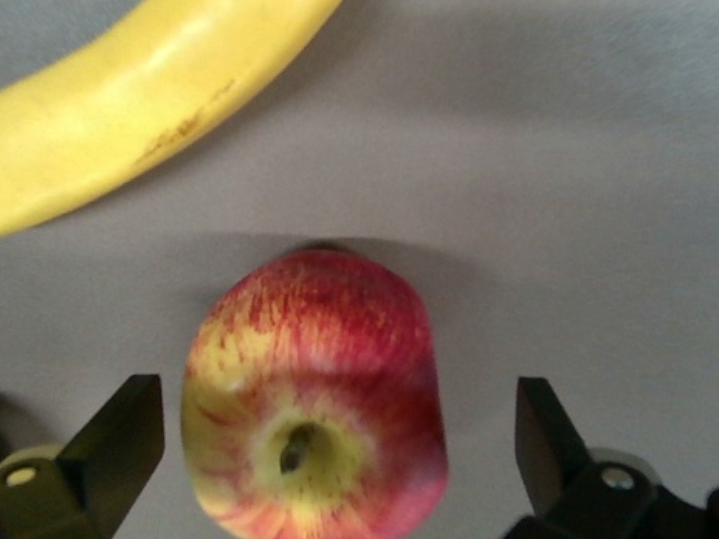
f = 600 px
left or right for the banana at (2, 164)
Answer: Left
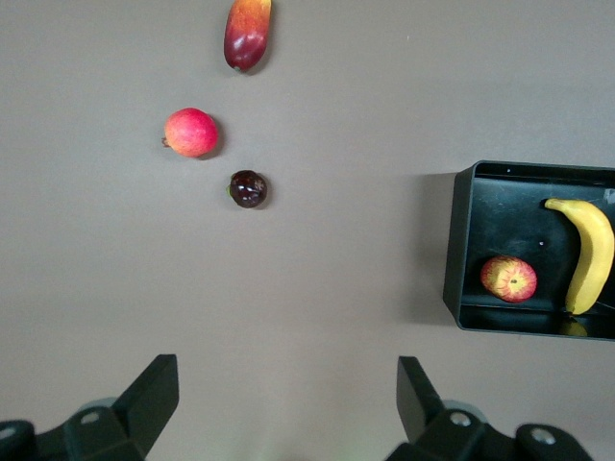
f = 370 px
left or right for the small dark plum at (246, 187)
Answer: Left
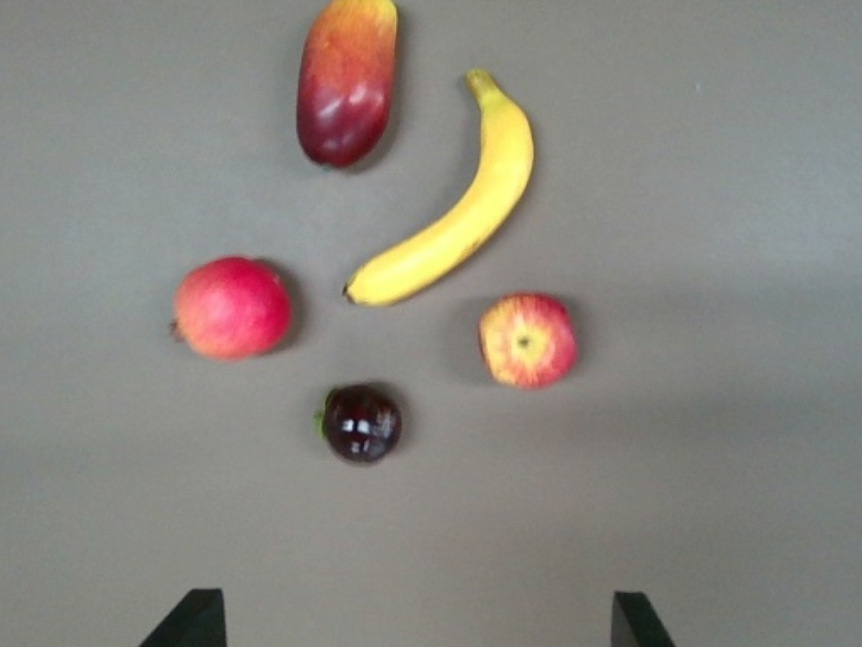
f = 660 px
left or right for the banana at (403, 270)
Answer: Left
